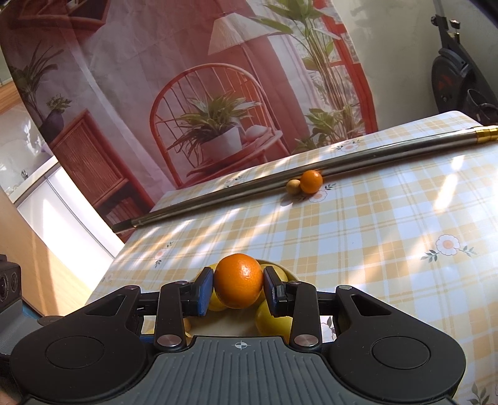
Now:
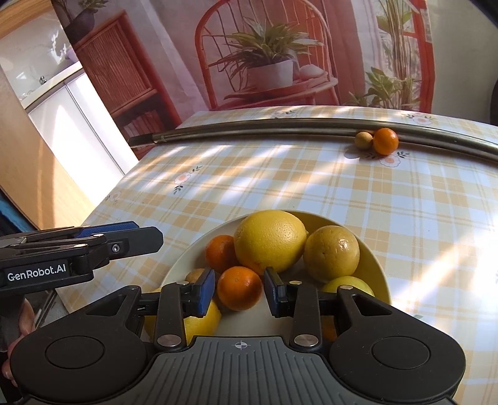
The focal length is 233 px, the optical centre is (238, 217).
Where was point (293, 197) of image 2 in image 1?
[241, 250]
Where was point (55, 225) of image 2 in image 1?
[58, 311]
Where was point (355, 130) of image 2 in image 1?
[288, 179]
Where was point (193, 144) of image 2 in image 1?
[165, 224]
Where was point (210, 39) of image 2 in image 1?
[163, 124]
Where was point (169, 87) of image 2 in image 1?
[137, 174]
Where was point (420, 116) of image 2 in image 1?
[349, 144]
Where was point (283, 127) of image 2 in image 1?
[231, 194]
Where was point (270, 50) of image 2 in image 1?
[215, 122]
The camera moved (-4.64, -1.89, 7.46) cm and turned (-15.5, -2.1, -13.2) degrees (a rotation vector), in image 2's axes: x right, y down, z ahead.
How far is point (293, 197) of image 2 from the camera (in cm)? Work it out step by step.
Same point in image 1: (241, 250)
Lens distortion: small
With the camera's turn undone = (241, 250) rotated by (15.5, 2.1, 13.2) degrees = (249, 188)
Parallax in x = 249 − 293 = -44 px
Pixels from centre = 249 − 238 = 11 px
Depth = (focal length × move right − pixels from centre × move ahead) / parallax = (233 × (-4.64) − 11 × 7.46) / (-44) = (-1081.12 − 82.06) / (-44) = -1163.18 / (-44) = 26.4 cm
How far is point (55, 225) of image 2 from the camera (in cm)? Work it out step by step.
Same point in image 1: (58, 311)
Lens distortion: too large to triangulate
Depth by eye ≈ 86.5 cm
